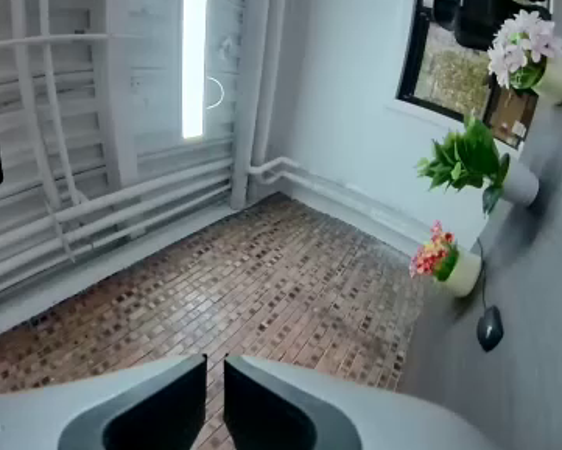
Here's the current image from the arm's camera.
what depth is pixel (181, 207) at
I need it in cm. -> ~195.6cm
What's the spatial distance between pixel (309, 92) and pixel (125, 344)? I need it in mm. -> ~2762mm
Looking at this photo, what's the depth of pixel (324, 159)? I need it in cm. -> ~260.1cm
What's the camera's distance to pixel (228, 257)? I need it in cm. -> ~187.5cm
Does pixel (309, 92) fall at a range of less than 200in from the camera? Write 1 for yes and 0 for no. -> 1
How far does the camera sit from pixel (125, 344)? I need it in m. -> ~1.038m
